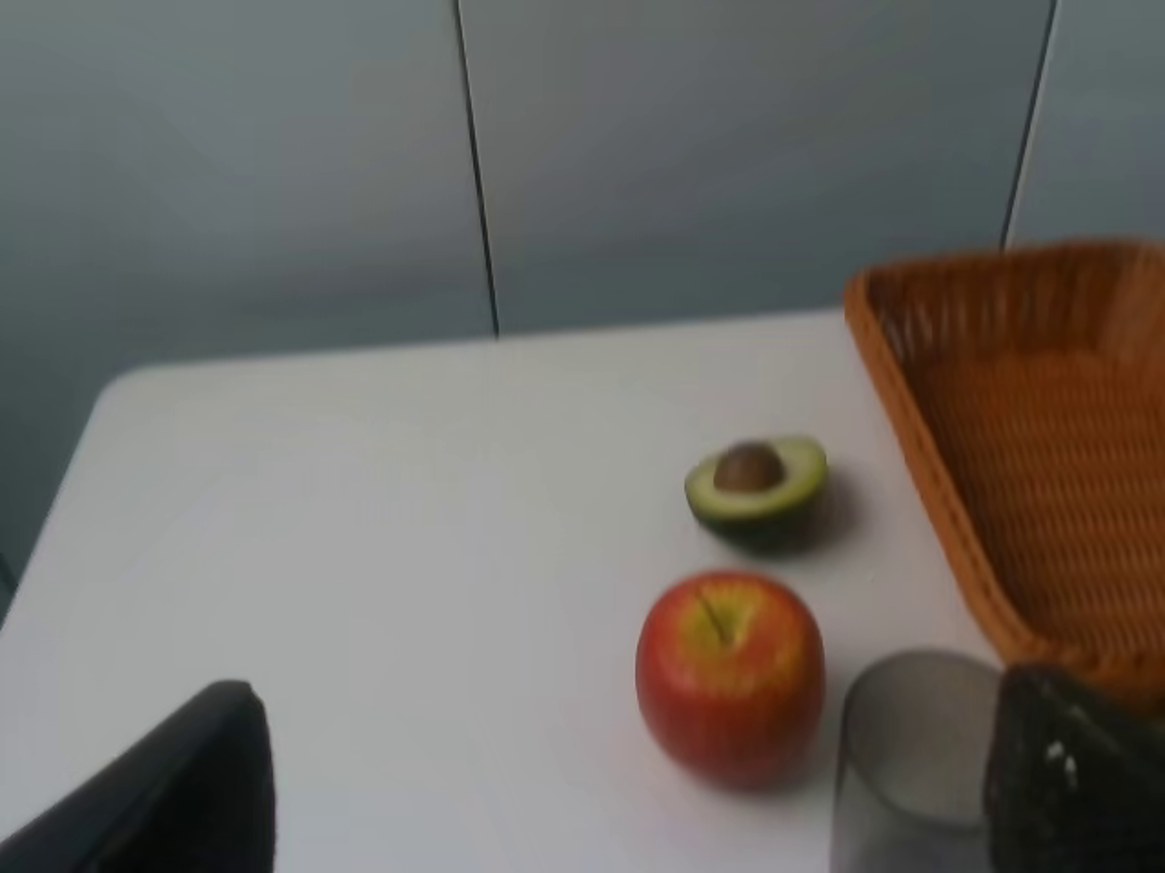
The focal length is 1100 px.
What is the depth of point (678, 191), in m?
0.709
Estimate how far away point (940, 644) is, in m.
0.519
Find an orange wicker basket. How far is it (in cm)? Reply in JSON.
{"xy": [1020, 457], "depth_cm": 58.5}
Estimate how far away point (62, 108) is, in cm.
63.8
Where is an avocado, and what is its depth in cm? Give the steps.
Location: (756, 488)
Opposite edges: (691, 506), (824, 487)
Size in pixels = sqrt((824 - 691)^2 + (506 - 487)^2) = 134 px
Actual size ≈ 6.6 cm
Distance from the camera = focal length * actual size / size in pixels = 1100 * 6.6 / 134 = 54.2 cm
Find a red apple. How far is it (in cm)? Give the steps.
Location: (729, 679)
Opposite edges: (729, 571), (729, 786)
Size in pixels = 786 - 571 = 215 px
Actual size ≈ 8.6 cm
Distance from the camera = focal length * actual size / size in pixels = 1100 * 8.6 / 215 = 44.0 cm
